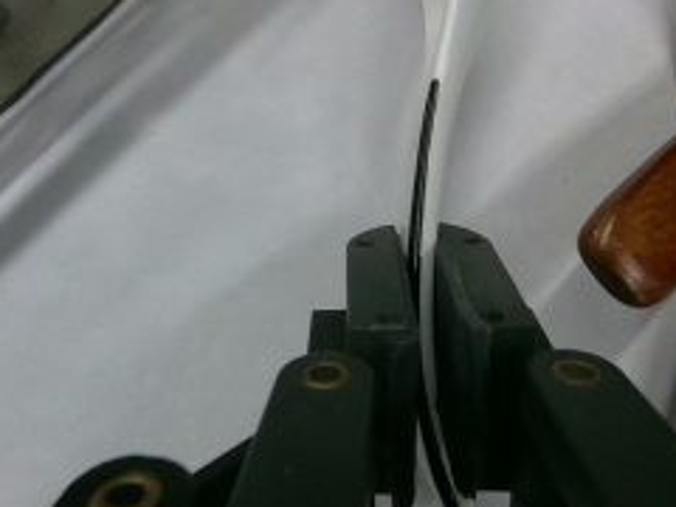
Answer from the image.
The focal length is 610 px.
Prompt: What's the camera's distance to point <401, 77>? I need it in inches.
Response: ~4.7 in.

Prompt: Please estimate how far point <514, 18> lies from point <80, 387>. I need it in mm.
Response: ~109 mm.

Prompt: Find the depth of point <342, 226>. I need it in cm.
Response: ~11.5 cm.

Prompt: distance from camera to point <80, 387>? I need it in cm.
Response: ~11.3 cm.

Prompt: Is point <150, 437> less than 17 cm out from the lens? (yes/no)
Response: Yes.

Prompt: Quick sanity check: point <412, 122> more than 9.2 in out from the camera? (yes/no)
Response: No.

